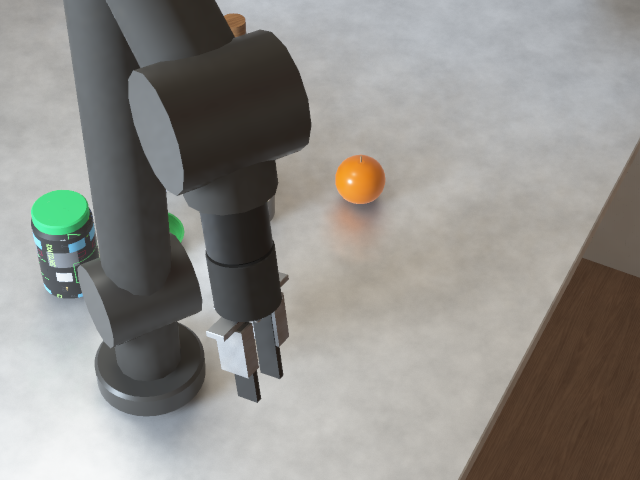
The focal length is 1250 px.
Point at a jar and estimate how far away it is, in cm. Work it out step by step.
Pixel: (63, 240)
Edge pixels: (56, 190), (74, 297)
Span in the image = √((74 - 56)² + (297 - 190)²) = 109 px
Physical span ≈ 14.0 cm
Distance = focal length × physical span / span in the image = 1250 × 14.0 / 109 = 160.6 cm
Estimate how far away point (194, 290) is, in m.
1.378
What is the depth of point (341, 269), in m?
1.635
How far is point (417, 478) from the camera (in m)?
1.403
